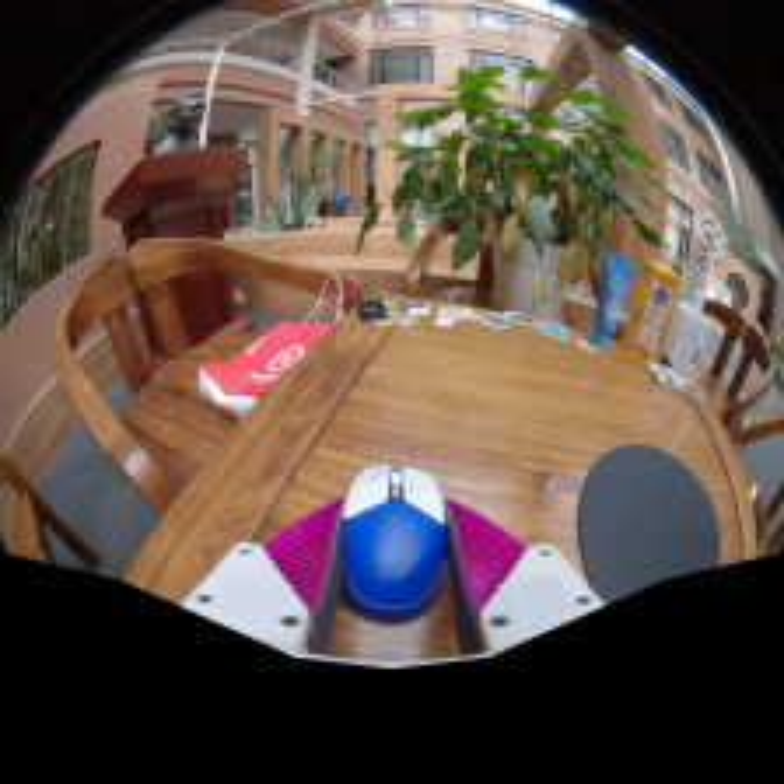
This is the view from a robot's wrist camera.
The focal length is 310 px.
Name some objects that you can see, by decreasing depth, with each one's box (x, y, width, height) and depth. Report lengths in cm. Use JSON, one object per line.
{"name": "wooden chair", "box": [402, 228, 92, 80], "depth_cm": 115.3}
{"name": "red tote bag", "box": [200, 290, 132, 126], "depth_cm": 50.7}
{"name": "wooden chair", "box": [56, 238, 273, 276], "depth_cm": 47.7}
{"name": "small sticker", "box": [480, 312, 31, 17], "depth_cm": 46.8}
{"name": "small sticker", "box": [539, 322, 28, 21], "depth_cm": 45.9}
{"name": "black computer mouse", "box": [357, 301, 28, 21], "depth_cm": 44.5}
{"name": "blue tube", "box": [592, 252, 42, 98], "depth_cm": 35.4}

